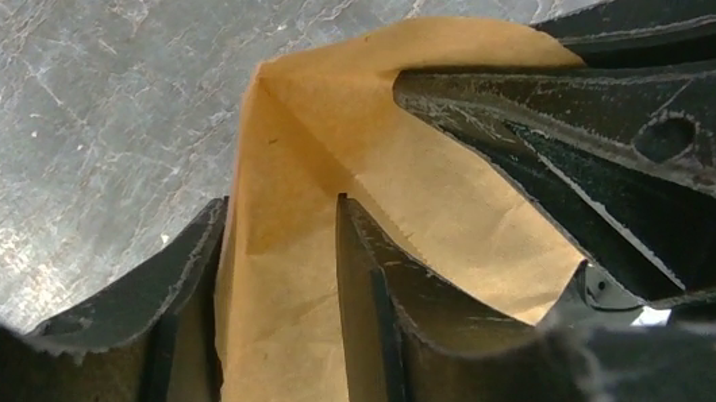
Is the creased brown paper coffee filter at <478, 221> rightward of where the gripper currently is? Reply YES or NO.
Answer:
YES
